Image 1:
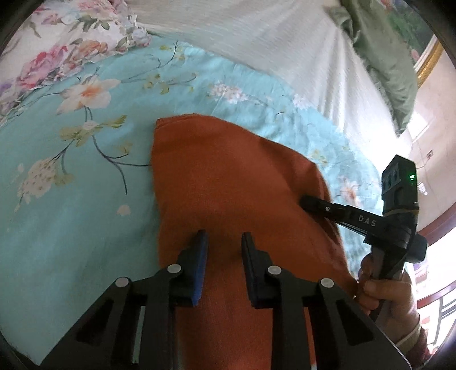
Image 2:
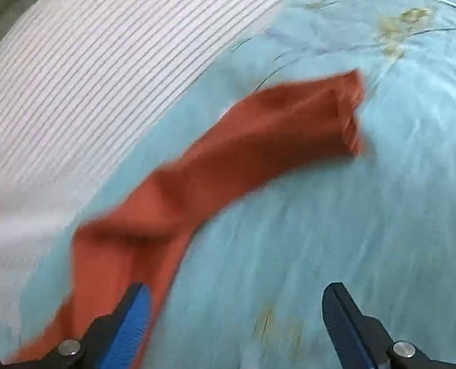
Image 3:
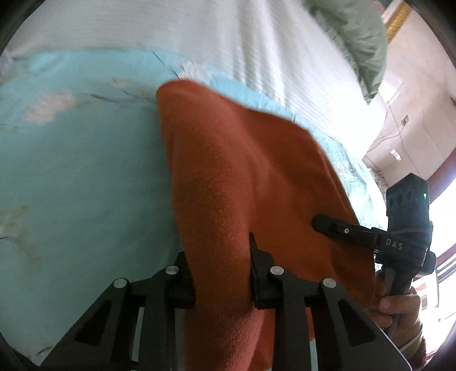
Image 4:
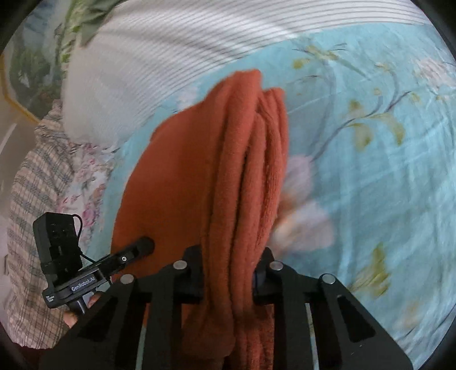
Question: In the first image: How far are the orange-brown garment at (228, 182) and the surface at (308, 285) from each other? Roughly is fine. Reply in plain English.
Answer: The orange-brown garment at (228, 182) and the surface at (308, 285) sit about 10 cm from each other.

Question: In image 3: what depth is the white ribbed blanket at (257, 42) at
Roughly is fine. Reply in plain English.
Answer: The distance from the camera to the white ribbed blanket at (257, 42) is 20 cm.

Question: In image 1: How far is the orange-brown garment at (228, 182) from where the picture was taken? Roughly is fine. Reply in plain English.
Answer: In camera coordinates, the orange-brown garment at (228, 182) has a depth of 15 cm.

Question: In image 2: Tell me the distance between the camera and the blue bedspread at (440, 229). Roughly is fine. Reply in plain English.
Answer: The camera is separated from the blue bedspread at (440, 229) by 13 cm.

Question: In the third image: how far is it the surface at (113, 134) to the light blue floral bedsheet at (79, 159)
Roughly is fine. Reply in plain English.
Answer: The surface at (113, 134) and the light blue floral bedsheet at (79, 159) are 4 cm apart.

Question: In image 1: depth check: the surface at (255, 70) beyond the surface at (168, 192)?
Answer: Yes

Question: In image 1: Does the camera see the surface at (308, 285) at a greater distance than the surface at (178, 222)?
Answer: No

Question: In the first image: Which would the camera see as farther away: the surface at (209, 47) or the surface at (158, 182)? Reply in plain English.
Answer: Of the surface at (209, 47) and the surface at (158, 182), the one with the larger depth is the surface at (209, 47).

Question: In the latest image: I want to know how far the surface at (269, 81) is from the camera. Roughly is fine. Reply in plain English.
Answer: From where the picture was taken, the surface at (269, 81) is about 19 cm away.

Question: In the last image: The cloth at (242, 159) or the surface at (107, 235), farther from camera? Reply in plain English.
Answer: Of the cloth at (242, 159) and the surface at (107, 235), the camera is farther from the surface at (107, 235).

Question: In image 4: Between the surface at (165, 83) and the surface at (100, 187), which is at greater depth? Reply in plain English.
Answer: Between the surface at (165, 83) and the surface at (100, 187), the one lying at greater depth is the surface at (100, 187).

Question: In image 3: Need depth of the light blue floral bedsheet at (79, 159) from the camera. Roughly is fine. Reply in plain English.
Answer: The distance from the camera to the light blue floral bedsheet at (79, 159) is 10 cm.

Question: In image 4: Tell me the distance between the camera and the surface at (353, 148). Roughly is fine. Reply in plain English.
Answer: Seen from the camera, the surface at (353, 148) lies at a depth of 10 cm.

